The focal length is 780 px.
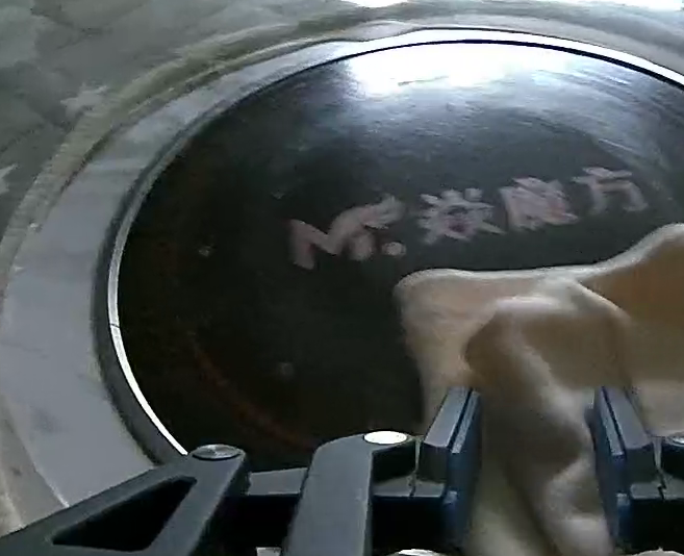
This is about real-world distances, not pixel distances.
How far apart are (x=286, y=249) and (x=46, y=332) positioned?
8.1 cm

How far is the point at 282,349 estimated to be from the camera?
214 mm

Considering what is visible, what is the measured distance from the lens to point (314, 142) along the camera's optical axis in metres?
0.28

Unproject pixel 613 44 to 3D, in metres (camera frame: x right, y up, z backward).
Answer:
(0.115, 0.101, -0.309)

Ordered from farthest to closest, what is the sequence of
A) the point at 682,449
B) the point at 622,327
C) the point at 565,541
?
the point at 622,327, the point at 565,541, the point at 682,449

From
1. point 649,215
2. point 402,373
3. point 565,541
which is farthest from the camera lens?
point 649,215

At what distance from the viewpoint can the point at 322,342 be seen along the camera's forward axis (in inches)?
8.42

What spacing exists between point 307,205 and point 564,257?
0.09 meters

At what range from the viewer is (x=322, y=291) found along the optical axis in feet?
0.75

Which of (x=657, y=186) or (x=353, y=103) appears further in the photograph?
(x=353, y=103)

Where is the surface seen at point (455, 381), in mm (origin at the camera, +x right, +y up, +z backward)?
(26, -24, -177)

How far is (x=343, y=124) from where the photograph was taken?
0.941ft

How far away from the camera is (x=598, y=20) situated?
1.069ft

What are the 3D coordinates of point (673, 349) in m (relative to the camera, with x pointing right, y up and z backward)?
(0.079, -0.018, -0.174)

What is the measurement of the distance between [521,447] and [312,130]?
162 mm

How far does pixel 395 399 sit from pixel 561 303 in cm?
4.9

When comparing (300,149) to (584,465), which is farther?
(300,149)

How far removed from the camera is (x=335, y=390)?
0.659 ft

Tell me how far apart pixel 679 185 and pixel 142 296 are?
17.9cm

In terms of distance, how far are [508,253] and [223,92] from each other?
148 mm

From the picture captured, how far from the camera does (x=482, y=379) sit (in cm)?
17.3

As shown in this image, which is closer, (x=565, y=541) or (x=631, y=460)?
(x=631, y=460)

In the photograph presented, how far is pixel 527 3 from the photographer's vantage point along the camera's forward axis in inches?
13.48
